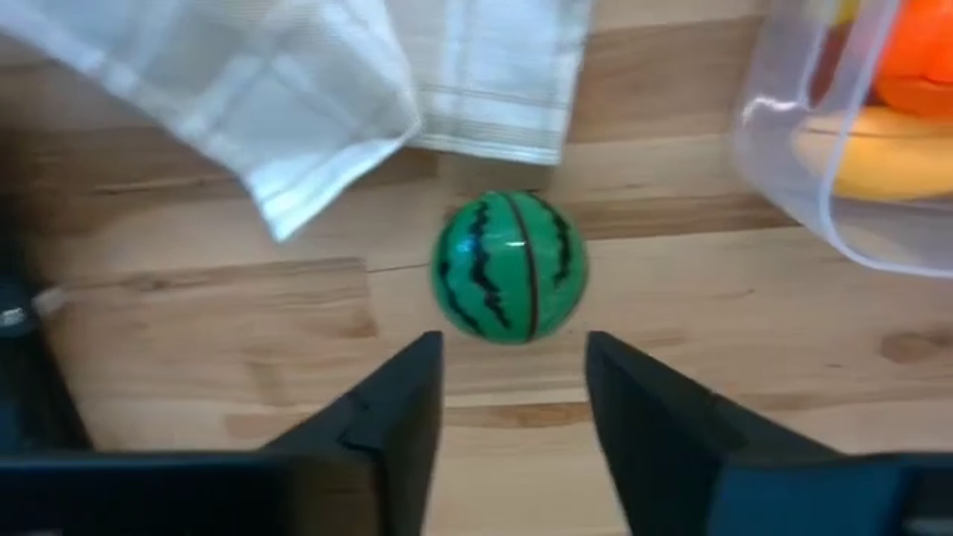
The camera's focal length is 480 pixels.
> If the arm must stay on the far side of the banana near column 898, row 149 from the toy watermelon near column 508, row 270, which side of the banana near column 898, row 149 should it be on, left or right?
right
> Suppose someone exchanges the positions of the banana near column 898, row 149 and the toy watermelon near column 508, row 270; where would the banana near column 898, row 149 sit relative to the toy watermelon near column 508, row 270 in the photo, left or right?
left
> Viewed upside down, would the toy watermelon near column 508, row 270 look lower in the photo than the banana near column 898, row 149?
no
